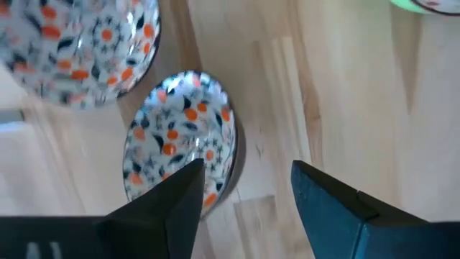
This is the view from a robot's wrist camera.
<question>How much left-right adjustment before the fingers are lined up with the small red bowl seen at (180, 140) (inches)? Count right as positive.</question>
<answer>-2.4</answer>
<question>In gripper-forward terms, how far away is the small red bowl from the tips (inches)?</question>
<answer>4.4</answer>
